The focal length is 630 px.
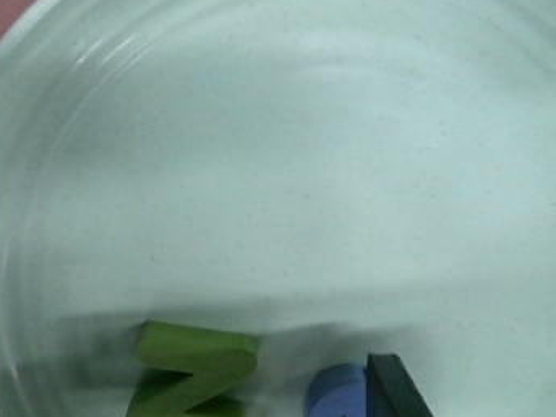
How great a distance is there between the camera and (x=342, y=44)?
5.84 inches

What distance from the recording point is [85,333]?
164 millimetres

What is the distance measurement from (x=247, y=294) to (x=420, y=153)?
5.7 cm

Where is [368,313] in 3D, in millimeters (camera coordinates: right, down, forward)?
(23, 27, 170)

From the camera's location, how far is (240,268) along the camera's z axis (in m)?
0.163

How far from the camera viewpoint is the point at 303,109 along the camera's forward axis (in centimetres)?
15.3

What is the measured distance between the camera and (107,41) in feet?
0.452

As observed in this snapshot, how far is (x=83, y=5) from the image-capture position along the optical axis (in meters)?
0.125

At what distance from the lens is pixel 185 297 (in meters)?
0.164

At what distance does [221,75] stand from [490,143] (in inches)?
2.69

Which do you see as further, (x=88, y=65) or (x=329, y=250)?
(x=329, y=250)

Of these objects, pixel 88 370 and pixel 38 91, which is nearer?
pixel 38 91

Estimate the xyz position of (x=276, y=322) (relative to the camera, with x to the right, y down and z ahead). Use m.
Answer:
(-0.001, 0.029, 0.169)

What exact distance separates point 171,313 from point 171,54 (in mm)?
67

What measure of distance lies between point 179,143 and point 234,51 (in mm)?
26

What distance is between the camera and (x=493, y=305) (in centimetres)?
17.2

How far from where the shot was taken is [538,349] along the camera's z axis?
6.93 inches

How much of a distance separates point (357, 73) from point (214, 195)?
0.046 meters

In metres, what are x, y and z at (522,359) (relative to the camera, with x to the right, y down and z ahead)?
(0.064, 0.039, 0.177)

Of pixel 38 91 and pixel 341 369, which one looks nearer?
pixel 38 91
